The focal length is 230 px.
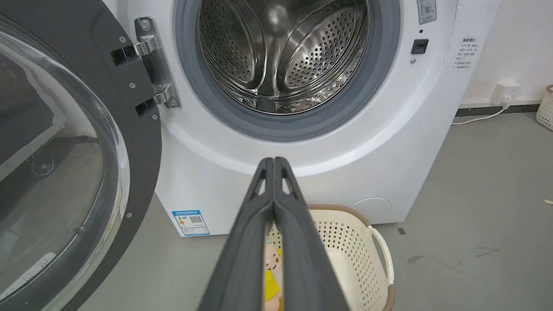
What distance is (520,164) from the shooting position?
78.1 cm

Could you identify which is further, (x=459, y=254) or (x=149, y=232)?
(x=149, y=232)

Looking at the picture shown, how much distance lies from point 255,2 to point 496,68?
0.995 m

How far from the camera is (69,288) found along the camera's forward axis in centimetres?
22.4

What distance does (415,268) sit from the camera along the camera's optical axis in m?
0.557

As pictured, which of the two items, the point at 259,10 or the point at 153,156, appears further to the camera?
the point at 259,10

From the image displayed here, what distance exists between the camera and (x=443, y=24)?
1.065 feet

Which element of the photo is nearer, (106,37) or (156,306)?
(106,37)

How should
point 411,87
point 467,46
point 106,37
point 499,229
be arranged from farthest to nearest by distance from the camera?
point 499,229 → point 411,87 → point 467,46 → point 106,37

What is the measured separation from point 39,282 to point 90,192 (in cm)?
11.3

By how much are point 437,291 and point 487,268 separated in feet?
0.501

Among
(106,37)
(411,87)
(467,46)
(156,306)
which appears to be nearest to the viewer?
(106,37)

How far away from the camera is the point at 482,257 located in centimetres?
56.0

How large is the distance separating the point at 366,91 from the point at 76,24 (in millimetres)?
404

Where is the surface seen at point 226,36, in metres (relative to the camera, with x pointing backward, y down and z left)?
(-0.669, -0.348, 0.148)

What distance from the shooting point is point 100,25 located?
25.6 centimetres

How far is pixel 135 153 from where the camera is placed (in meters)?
0.333

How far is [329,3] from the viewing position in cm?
62.2

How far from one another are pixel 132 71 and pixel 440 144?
0.543 meters

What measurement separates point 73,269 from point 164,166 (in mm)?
243

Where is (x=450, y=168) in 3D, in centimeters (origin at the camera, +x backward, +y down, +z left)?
(-79.7, 4.8, -60.9)

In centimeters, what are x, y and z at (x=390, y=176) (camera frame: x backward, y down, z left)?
(-50.3, 4.8, -24.7)

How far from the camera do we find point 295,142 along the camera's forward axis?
18.20 inches
